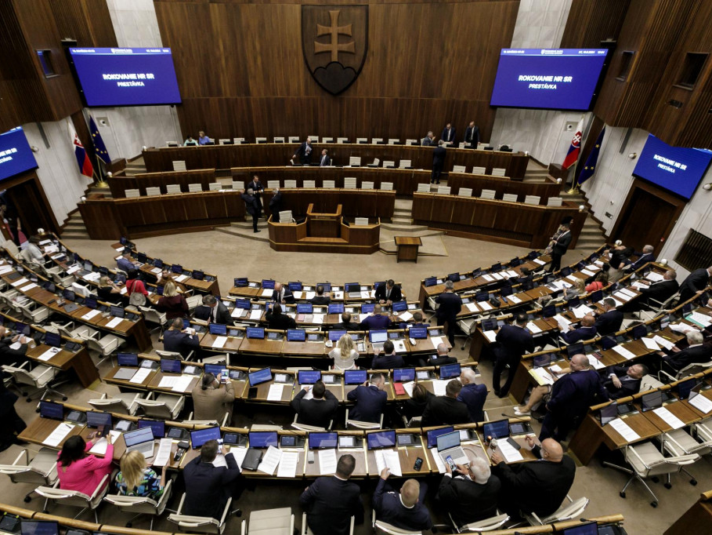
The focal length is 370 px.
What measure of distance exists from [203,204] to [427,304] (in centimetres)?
906

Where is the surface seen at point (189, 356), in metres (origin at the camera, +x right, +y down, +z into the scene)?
(-2.99, 1.60, 6.57)

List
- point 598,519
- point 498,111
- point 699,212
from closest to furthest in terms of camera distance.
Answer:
point 598,519, point 699,212, point 498,111

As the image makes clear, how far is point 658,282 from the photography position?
8.91 m

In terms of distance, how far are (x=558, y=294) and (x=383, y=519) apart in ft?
22.3

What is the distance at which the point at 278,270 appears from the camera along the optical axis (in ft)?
37.3

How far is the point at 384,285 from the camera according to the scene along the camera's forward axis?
337 inches

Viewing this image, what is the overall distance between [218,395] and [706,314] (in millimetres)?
9374

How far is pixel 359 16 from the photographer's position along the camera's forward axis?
15047mm

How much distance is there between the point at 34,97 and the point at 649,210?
753 inches

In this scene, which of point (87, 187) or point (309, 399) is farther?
point (87, 187)

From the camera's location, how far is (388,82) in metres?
16.2

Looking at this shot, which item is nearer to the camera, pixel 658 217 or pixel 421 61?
pixel 658 217

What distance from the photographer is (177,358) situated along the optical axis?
20.2ft

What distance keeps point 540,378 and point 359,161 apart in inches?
429

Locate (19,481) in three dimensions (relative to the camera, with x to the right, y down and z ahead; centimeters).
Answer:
(-415, 264, 442)

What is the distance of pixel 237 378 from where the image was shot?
232 inches

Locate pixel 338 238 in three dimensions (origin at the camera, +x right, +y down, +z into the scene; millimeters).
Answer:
(-608, -995, 12650)

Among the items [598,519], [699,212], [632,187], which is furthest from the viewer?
[632,187]

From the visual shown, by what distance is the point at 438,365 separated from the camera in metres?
6.23

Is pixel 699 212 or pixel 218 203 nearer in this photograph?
pixel 699 212

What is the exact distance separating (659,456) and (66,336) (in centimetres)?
981

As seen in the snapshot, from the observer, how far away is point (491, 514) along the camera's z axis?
169 inches
